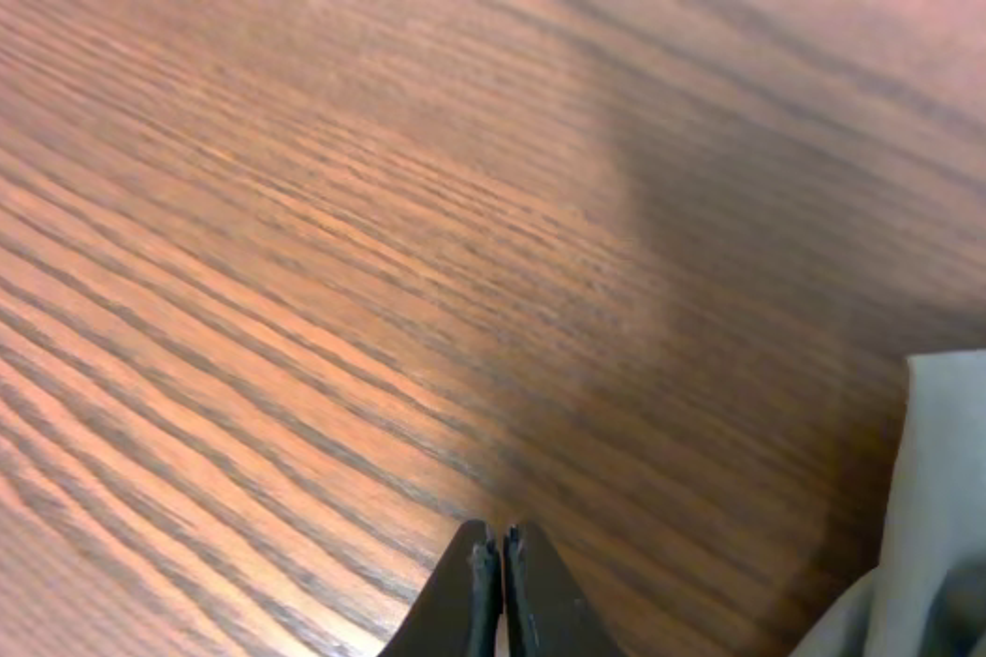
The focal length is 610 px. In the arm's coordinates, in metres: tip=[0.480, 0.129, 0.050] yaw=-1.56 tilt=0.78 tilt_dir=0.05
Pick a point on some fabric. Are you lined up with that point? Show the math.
Fabric: at (973, 605)
Spot straight below the gripper: (508, 550)
Error right in the image ≈ 0.095 m
Error up in the image ≈ -0.010 m
Image right, in the arm's axes = (cos(yaw), sin(yaw)) = (cos(-1.56), sin(-1.56)) = (0.011, -1.000)
Image up, in the arm's axes = (-sin(yaw), cos(yaw)) = (1.000, 0.011)
Move = error right × image right + error up × image up = 0.095 × (0.011, -1.000) + (-0.010) × (1.000, 0.011) = (-0.009, -0.095) m
Goal = tip + move = (0.480, 0.129) + (-0.009, -0.095) = (0.471, 0.034) m
Distance to move = √((-0.009)² + (-0.095)²) = 0.095 m
Lined up (within 0.02 m)? 0.095 ≥ 0.02, so no
